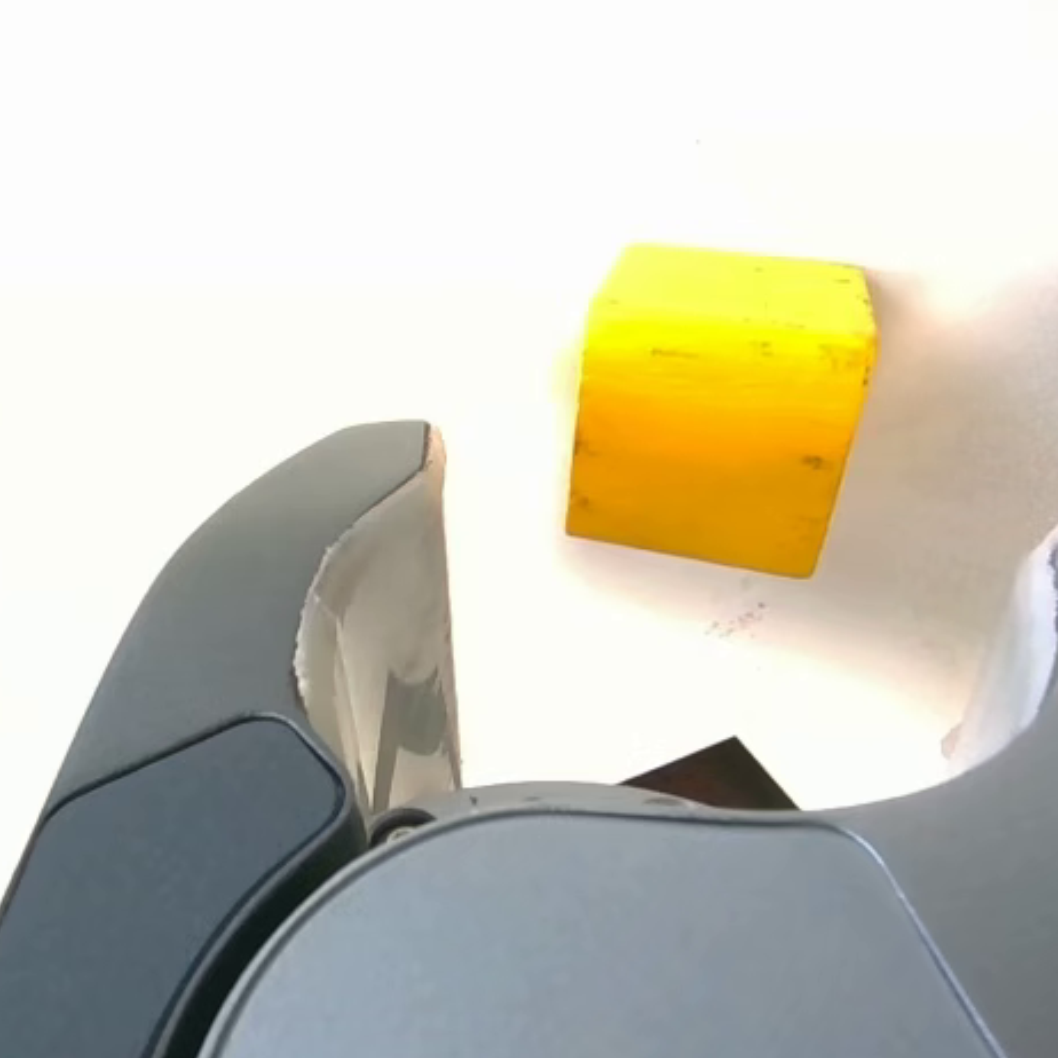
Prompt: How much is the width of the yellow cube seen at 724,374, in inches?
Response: 1.6 inches.

